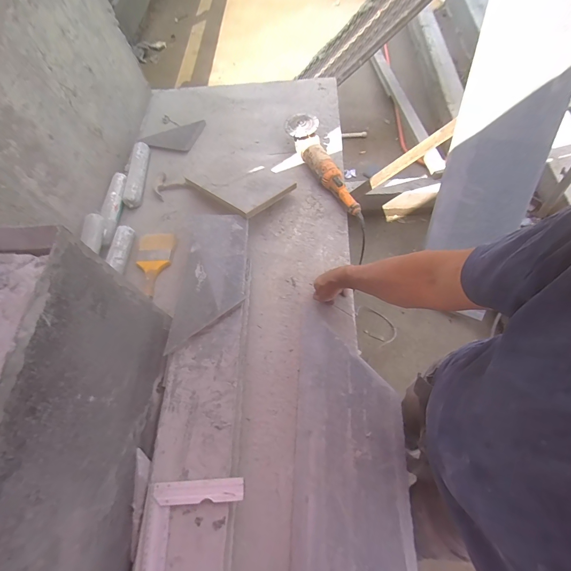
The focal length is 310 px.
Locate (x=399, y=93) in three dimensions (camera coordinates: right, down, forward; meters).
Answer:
(0.859, -1.447, 2.325)

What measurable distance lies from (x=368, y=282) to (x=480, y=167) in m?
1.022

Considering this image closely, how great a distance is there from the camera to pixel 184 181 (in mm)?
979

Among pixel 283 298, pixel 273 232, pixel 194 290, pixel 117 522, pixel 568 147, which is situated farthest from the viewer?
pixel 568 147

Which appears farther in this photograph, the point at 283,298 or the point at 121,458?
the point at 283,298

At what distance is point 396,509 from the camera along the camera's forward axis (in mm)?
570

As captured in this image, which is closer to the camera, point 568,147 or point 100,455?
point 100,455

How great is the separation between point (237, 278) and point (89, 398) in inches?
15.11

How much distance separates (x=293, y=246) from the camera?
877mm

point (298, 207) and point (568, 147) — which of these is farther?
point (568, 147)

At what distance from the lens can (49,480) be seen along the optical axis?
395mm

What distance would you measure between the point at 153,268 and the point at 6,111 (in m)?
0.450

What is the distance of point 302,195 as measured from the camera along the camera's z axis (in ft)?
3.156

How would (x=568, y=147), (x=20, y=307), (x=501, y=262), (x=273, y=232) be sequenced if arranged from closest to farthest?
1. (x=501, y=262)
2. (x=20, y=307)
3. (x=273, y=232)
4. (x=568, y=147)

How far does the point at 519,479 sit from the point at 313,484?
0.441 m

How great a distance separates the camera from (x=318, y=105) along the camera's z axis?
1192 mm

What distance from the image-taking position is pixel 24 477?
36.0 cm

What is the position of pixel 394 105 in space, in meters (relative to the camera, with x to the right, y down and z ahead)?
(0.837, -1.382, 2.366)

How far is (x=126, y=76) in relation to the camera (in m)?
1.110

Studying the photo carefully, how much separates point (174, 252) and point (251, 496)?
641 mm

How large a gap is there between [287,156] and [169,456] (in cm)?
91.3

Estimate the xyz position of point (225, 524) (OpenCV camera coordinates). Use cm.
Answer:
(-10.3, 41.1, 53.0)

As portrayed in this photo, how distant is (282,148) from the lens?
1.069 metres
